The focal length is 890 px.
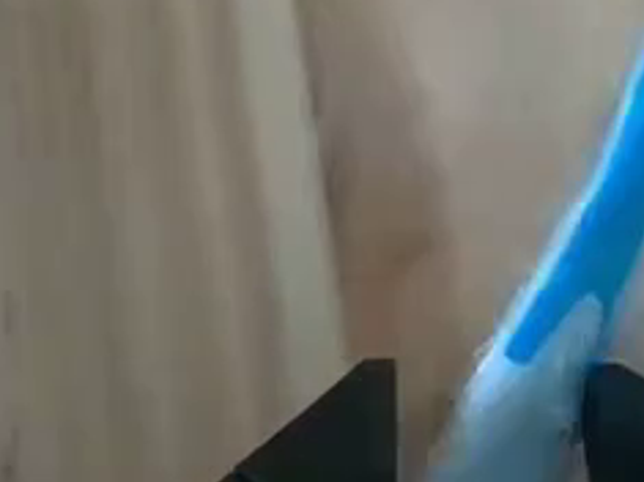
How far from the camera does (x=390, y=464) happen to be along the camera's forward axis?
0.098 metres

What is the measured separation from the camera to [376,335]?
121mm

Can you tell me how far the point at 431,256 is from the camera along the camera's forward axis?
0.399 feet

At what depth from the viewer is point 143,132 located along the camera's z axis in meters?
0.132

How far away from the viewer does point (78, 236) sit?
0.426 feet

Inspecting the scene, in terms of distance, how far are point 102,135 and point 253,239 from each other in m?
0.027

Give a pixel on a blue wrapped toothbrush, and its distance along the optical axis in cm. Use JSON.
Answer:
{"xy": [642, 149], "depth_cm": 11.6}

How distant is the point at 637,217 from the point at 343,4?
0.052m

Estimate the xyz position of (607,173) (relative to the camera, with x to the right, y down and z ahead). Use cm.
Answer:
(3.8, -0.9, 11.6)

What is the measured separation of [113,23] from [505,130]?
6.0 centimetres

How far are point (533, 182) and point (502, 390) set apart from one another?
0.096 ft

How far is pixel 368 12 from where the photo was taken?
0.130 m

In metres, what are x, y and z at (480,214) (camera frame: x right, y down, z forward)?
(0.022, -0.004, 0.122)

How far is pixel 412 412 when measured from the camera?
0.118 meters

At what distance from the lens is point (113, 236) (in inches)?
5.09
